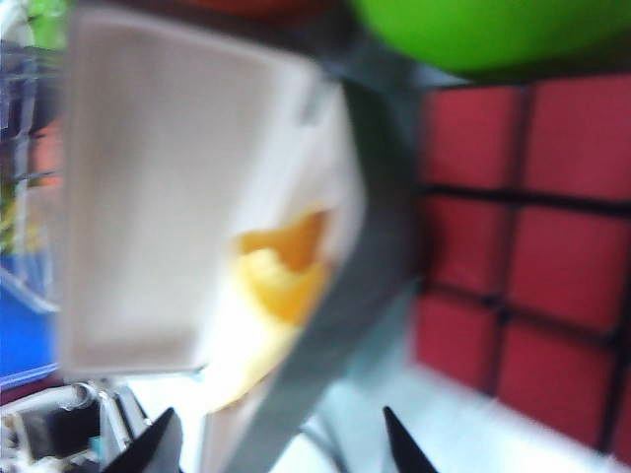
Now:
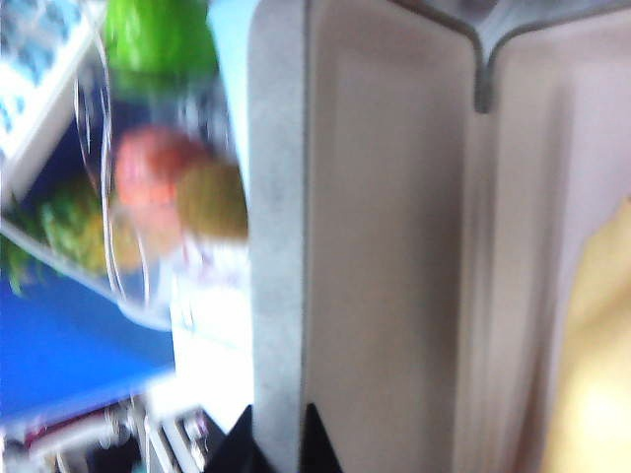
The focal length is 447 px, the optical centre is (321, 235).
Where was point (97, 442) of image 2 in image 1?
[57, 404]
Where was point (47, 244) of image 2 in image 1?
out of view
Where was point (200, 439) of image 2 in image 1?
hidden
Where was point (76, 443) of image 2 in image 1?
[35, 404]
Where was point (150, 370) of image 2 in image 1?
hidden
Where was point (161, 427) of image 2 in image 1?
[118, 393]
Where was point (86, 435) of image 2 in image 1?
[45, 396]
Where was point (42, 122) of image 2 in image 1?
out of view
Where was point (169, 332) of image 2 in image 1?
hidden
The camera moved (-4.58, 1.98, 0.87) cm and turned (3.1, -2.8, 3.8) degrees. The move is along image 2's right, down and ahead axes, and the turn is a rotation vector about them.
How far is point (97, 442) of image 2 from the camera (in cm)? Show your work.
Match in image 1: (57, 404)
Lens distortion: small
With the camera's turn undone = (57, 404) rotated by (-3.1, 2.8, -3.8) degrees = (92, 444)
Shift in x = 92 - 97 = -5 px, too small to triangulate
Depth by eye ≈ 420.5 cm
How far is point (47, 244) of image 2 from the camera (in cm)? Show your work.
Match in image 1: out of view, so can't triangulate
Depth by eye ≈ 38.1 cm
